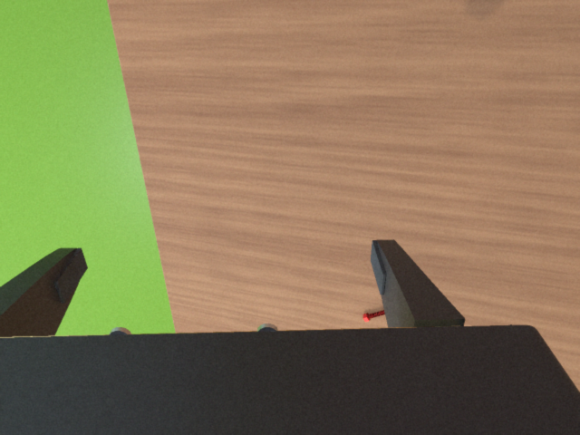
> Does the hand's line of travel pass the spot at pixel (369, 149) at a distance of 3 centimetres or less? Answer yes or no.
No.
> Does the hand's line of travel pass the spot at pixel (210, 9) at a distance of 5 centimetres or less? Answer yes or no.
No.
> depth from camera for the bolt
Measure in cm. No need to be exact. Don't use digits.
Twenty-six centimetres.
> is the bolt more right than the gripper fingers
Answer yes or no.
Yes.
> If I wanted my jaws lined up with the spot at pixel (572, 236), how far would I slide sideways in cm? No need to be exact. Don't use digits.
Sixteen centimetres right.
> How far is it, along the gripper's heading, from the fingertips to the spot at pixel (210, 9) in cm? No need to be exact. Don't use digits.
Eleven centimetres.
